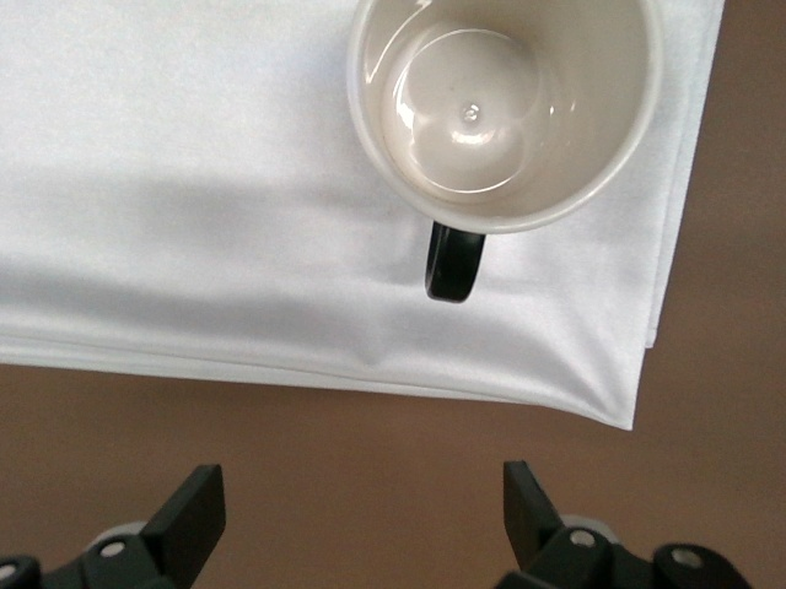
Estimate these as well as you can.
Relative to the hand, does the shiny white cloth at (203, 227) fall on the left or right?
Left
Before grasping the white mug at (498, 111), what lateral and vertical alignment move is needed?
6 cm right; 14 cm up
In the end effector frame, what up/down move lines me up with the shiny white cloth?
9 cm up
To point the jaws dead-on at the small dark handle, how much should they move horizontally and vertically in the gripper's own frame?
3 cm right; 7 cm up
What is the distance between the camera and the shiny white cloth?
24 cm
